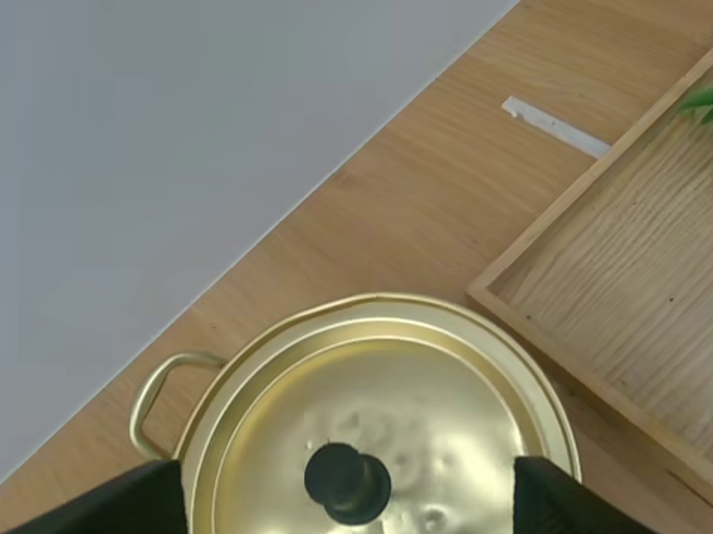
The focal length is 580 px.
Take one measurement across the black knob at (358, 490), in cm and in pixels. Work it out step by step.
Actual size ≈ 3.5 cm
Edges: (306, 464), (387, 505)
Apparent size = √((387 - 306)² + (505 - 464)²) = 91 px
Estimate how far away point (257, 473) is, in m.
0.241
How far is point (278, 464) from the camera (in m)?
0.239
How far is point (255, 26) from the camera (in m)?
0.296
